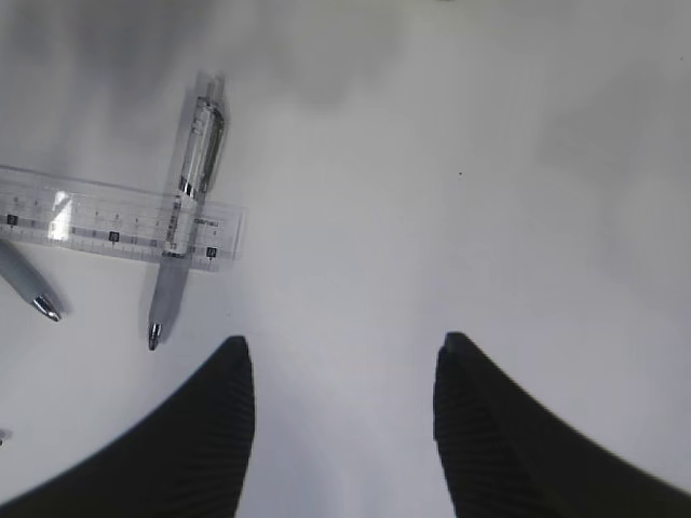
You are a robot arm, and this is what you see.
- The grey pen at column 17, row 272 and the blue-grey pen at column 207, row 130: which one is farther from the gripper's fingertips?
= grey pen
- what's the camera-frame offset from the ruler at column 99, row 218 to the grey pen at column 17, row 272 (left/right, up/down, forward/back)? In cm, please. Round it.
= 4 left; 3 down; 0 back
